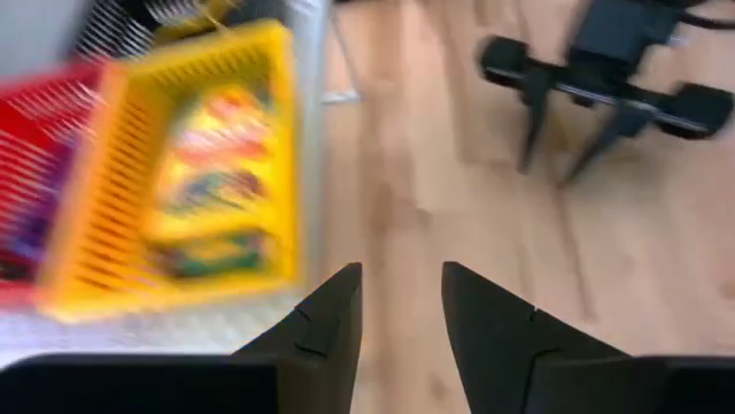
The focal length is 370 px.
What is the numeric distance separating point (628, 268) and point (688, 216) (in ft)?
0.22

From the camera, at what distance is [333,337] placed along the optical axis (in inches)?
2.49

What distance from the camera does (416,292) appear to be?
32.9cm

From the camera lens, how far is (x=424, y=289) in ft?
1.08

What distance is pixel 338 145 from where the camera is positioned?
0.42m

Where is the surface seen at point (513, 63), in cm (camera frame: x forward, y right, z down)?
(31.6, 12.2, -12.6)

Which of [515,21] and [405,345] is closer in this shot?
[405,345]

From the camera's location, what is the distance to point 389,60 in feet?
1.49

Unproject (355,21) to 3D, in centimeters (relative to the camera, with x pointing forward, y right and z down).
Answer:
(49.7, -2.0, -25.5)

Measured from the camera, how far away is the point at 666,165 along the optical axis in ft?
1.07

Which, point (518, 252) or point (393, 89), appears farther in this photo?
point (393, 89)

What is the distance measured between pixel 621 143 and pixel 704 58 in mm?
127

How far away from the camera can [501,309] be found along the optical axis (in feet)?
0.24

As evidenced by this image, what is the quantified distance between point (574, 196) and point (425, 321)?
0.17 metres

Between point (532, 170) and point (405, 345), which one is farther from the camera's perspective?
point (532, 170)

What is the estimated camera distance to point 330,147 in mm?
419

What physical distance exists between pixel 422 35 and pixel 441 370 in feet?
1.25

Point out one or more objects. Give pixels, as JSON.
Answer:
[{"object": "crayon box", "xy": [214, 183]}, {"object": "yellow basket", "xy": [110, 207]}]
